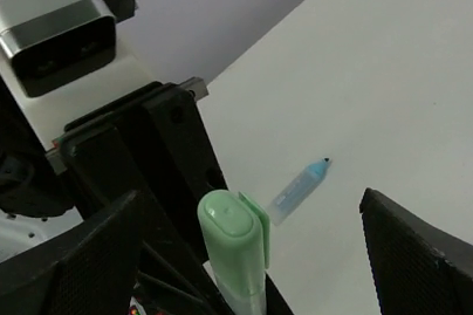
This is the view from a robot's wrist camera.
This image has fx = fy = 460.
[request] Between the claim that the pale green marker at [234, 225] is further left than the blue marker at [313, 173] and the claim that the blue marker at [313, 173] is further left than the pale green marker at [234, 225], which is correct, the first claim or the second claim?
[reply] the first claim
[request] For an observer way out past the blue marker at [313, 173] and the pale green marker at [234, 225], facing the camera, which would be the background object, the blue marker at [313, 173] or the pale green marker at [234, 225]?
[reply] the pale green marker
[request] Suppose I flip the picture like a mirror. Where does the pale green marker at [234, 225] land relative to the blue marker at [313, 173]: left or right?
[reply] right
[request] Compared with the pale green marker at [234, 225], does the blue marker at [313, 173] need the focus ring turned more toward infinity?
[reply] yes
